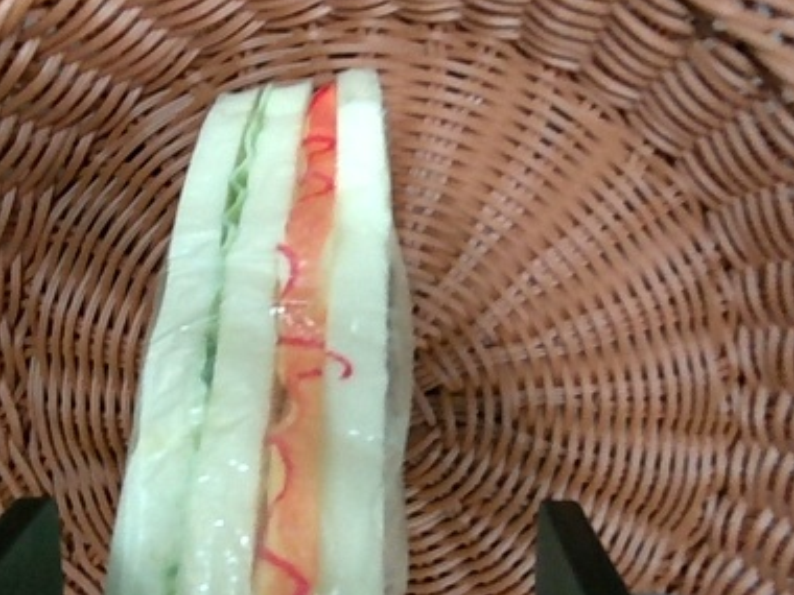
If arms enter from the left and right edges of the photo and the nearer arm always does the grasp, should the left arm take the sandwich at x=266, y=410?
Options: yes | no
yes
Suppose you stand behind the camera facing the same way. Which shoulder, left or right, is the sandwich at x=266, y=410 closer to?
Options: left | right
left
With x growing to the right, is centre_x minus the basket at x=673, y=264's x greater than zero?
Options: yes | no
no
